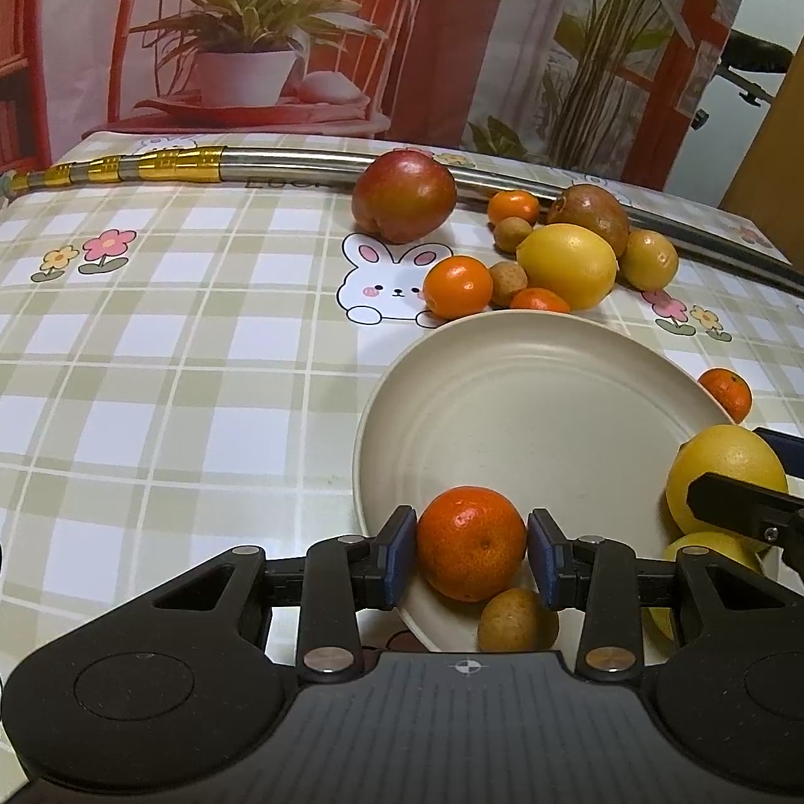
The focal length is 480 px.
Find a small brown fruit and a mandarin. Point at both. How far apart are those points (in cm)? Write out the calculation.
Small brown fruit: at (517, 620), depth ≈ 12.8 cm
Mandarin: at (471, 542), depth ≈ 13.3 cm
Difference across the image ≈ 2.6 cm
Depth difference = 13.3 − 12.8 = 0.5 cm
Straight-line distance = √(difference across the image² + depth difference²) = √(2.6² + 0.5²) = 2.6 cm
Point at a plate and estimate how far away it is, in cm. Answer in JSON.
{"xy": [377, 421], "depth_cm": 18.2}
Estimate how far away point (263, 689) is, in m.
0.050
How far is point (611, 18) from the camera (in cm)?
50.3
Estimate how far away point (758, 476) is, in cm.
16.2
